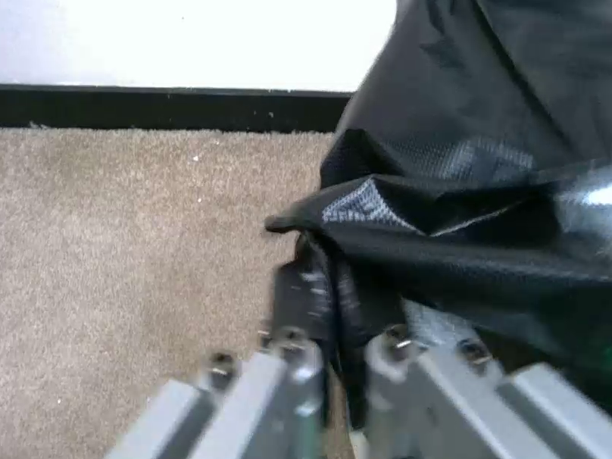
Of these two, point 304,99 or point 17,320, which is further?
point 304,99

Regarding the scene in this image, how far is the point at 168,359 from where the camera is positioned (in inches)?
14.62

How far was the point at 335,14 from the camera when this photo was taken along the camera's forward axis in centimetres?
47.0

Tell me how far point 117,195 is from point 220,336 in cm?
20.6

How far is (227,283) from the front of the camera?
42.0cm

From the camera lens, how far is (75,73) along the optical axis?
471 millimetres

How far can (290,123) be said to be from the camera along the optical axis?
0.543 metres

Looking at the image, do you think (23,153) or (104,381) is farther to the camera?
(23,153)

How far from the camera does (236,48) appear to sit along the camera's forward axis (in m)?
0.479

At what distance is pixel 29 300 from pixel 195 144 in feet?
0.805

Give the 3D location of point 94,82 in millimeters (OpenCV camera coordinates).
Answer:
(-284, -147, 482)

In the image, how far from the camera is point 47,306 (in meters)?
0.386

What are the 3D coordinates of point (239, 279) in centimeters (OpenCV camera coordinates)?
(-7.6, 4.4, 42.4)

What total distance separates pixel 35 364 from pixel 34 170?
216mm

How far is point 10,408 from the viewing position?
0.335 metres

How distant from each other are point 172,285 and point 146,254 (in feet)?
0.153

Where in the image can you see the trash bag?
(494, 137)
